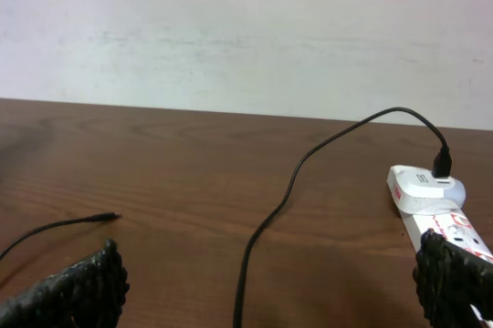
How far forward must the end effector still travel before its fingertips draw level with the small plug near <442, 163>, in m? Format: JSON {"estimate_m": 0.228}
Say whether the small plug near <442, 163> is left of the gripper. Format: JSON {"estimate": false}
